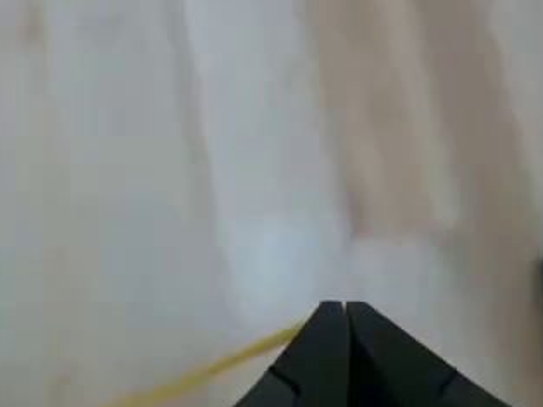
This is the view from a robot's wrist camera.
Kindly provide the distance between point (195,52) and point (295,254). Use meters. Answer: ~0.075 m
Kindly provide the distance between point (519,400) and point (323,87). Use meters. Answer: ~0.129 m
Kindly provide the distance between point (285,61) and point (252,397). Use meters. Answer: ~0.151 m
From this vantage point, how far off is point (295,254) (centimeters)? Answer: ~18.0 cm
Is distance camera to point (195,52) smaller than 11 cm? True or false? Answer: false
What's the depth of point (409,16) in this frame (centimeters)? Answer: ~22.1 cm
